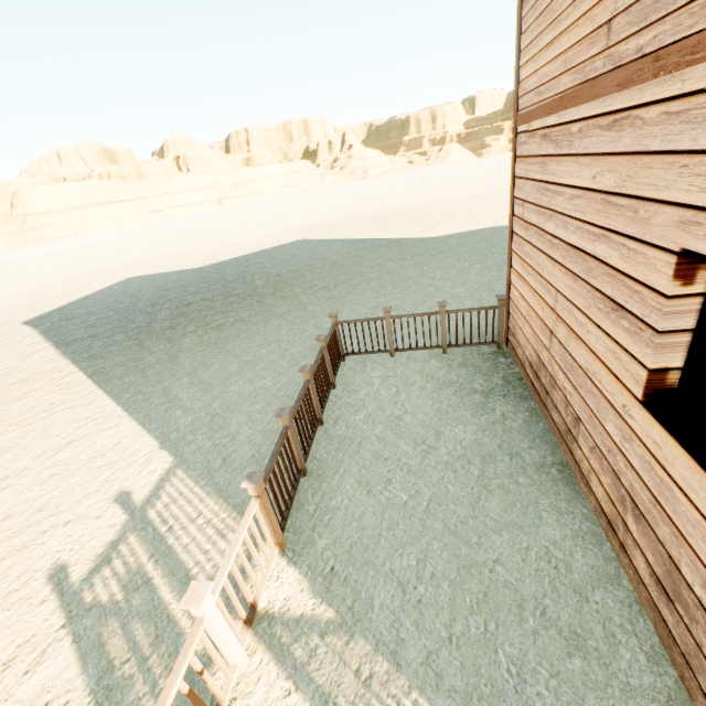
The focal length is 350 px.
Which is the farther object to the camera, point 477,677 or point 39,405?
point 39,405

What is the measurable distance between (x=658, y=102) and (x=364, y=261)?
12.5m

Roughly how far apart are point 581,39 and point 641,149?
58.1 inches

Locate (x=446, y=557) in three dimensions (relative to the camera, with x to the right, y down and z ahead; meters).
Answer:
(0.89, 1.95, 3.36)

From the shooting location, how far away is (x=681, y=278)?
2.15 m

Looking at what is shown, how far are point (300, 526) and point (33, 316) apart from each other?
1811 centimetres

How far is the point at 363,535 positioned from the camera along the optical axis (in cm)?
370

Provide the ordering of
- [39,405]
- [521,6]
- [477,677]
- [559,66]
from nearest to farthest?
[477,677] < [559,66] < [521,6] < [39,405]

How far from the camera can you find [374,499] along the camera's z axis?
4.08 metres

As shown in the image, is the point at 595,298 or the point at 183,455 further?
the point at 183,455

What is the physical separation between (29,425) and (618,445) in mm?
9488

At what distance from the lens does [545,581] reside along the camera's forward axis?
304 cm

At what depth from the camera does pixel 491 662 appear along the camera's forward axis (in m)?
2.63

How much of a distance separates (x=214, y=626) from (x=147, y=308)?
13.5 meters

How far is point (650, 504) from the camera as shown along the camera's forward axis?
8.43 ft

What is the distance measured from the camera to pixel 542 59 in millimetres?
3900

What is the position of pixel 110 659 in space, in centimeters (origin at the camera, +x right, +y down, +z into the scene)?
(-210, 265, 306)

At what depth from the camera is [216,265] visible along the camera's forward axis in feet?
63.1

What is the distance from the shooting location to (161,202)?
7819 centimetres

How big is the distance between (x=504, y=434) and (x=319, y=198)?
206ft

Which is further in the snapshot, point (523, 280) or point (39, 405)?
point (39, 405)

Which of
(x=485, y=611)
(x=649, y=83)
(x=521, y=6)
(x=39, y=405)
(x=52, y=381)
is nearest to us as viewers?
(x=649, y=83)

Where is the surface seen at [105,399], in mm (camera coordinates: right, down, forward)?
(-5169, 978, 7367)
